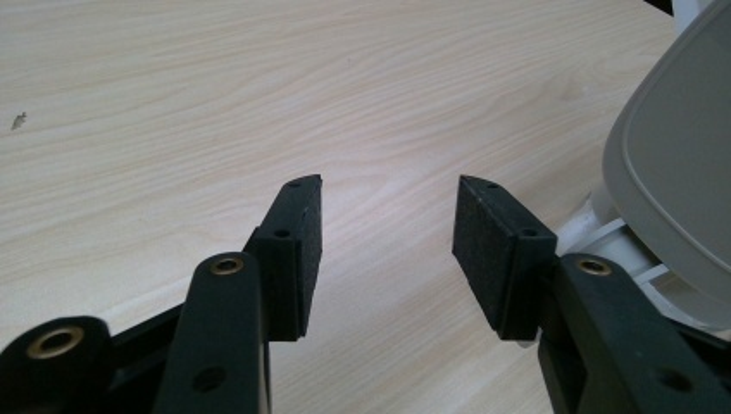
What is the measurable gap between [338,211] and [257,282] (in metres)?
0.16

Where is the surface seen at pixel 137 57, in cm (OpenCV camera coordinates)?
(-17.6, -11.5, 28.6)

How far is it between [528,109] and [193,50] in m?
0.28

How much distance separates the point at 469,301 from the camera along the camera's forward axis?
0.679 ft

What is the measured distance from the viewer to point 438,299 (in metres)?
0.20

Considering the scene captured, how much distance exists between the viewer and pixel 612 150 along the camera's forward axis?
0.420 ft

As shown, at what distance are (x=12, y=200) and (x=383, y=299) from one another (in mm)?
209

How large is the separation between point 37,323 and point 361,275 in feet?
0.50

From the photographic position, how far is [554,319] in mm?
76

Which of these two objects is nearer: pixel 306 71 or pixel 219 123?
pixel 219 123

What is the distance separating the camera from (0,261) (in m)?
0.18

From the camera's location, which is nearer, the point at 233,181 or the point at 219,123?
the point at 233,181

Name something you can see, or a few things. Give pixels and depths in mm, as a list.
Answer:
- lid (681, 173): 110 mm

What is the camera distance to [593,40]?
0.41 meters

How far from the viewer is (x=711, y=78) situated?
98mm

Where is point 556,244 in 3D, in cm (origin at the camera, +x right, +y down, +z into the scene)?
(4.1, 0.8, 8.0)

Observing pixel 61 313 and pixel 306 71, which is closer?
pixel 61 313

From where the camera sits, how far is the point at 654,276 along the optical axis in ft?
0.41
